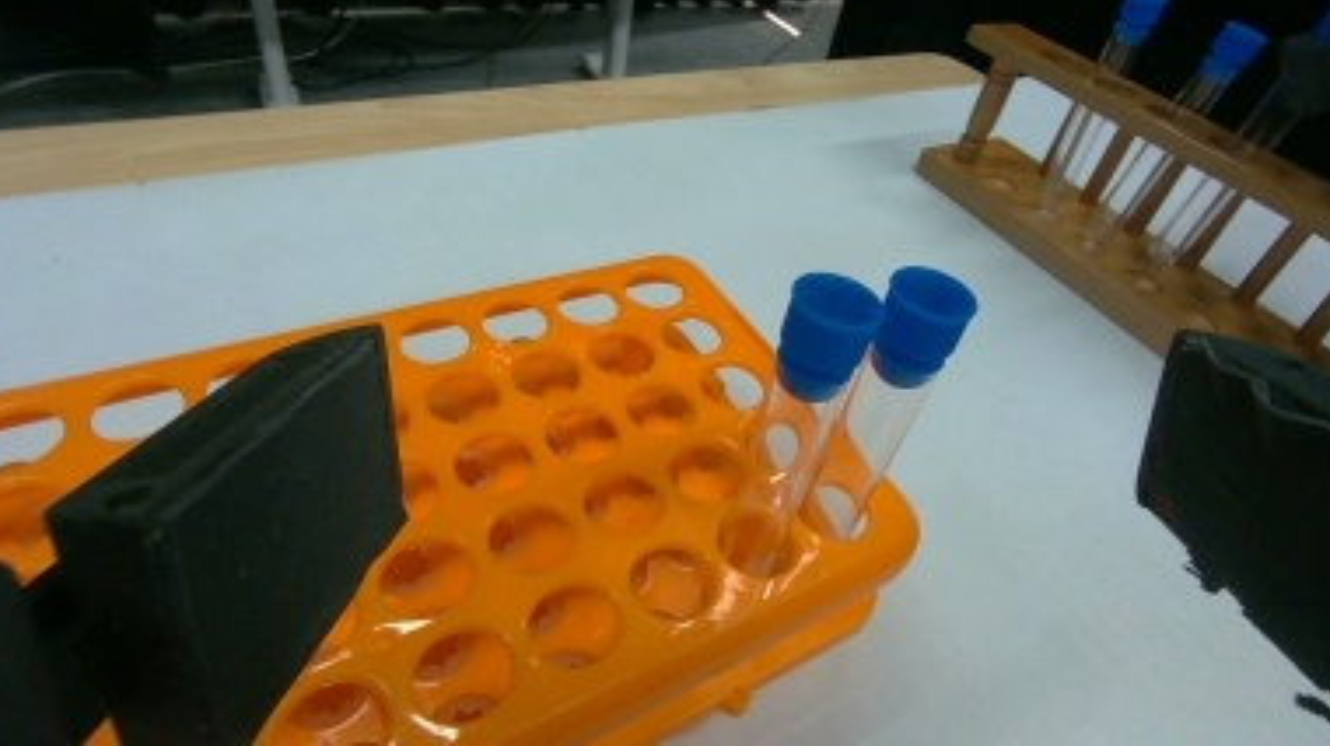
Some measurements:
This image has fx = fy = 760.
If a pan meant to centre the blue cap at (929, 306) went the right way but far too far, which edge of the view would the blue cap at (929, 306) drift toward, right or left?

Left.

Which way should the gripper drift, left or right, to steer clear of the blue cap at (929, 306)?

Left.

